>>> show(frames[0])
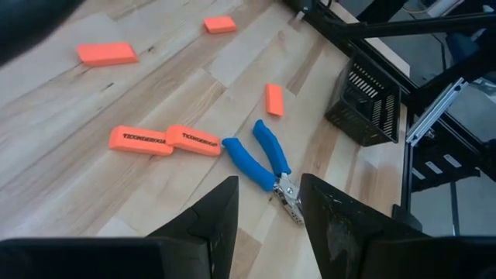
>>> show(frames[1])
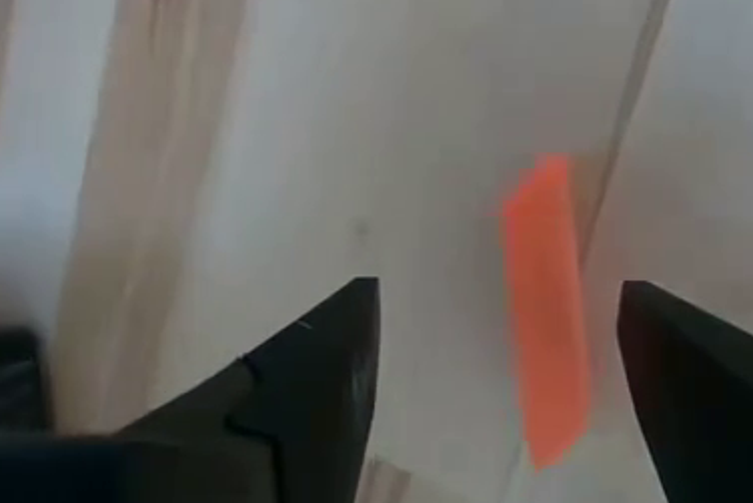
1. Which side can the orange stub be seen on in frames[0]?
left
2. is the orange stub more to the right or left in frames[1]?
right
